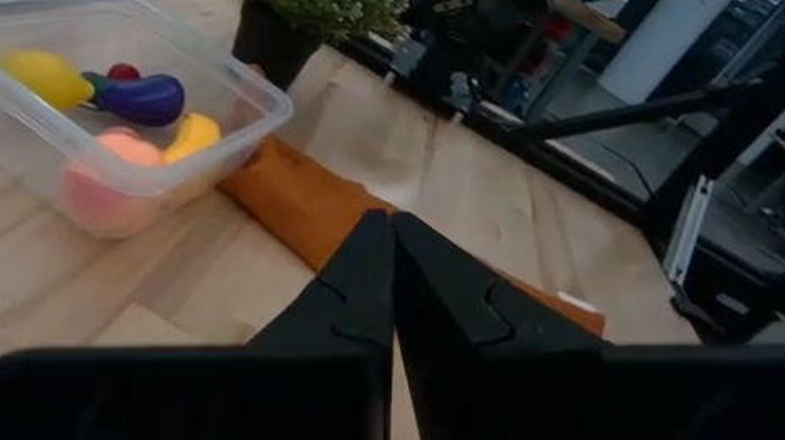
The left/right gap between the gripper fingers and the yellow lemon at pixel <49, 78> measures 186 mm left.
The off-center distance of the red-orange round fruit at pixel <111, 168> from the gripper centerline is 115 mm left.
Centering the tool tip on the banana at pixel <192, 133> calls for a sideways translation of 108 mm left.
The axial distance from the jaws to the red-orange round fruit at pixel <111, 168> is 131 mm.
